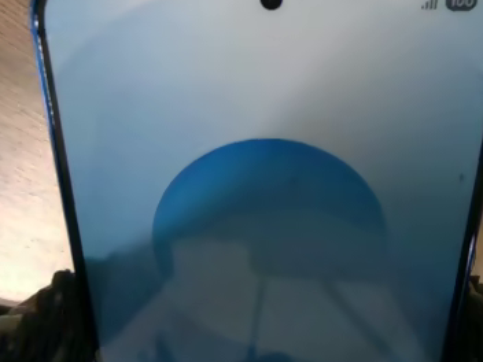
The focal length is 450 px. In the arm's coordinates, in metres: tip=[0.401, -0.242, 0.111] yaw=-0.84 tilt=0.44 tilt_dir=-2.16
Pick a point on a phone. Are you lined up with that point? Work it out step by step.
Phone: at (273, 172)
Going straight down, the gripper lands at: (276, 302)
Gap right in the picture ≈ 0.001 m
Gap up in the picture ≈ 0.031 m
Picture right, in the arm's axes = (cos(yaw), sin(yaw)) = (cos(-0.84), sin(-0.84)) = (0.667, -0.745)
Picture up, in the arm's axes = (-sin(yaw), cos(yaw)) = (0.745, 0.667)
Move = gap right × picture right + gap up × picture up = 0.001 × (0.667, -0.745) + 0.031 × (0.745, 0.667) = (0.024, 0.020) m
Goal = tip + move = (0.401, -0.242) + (0.024, 0.020) = (0.425, -0.222) m
Length of the move = √(0.024² + 0.020²) = 0.031 m
Lined up (within 0.02 m)? 0.031 ≥ 0.02, so no
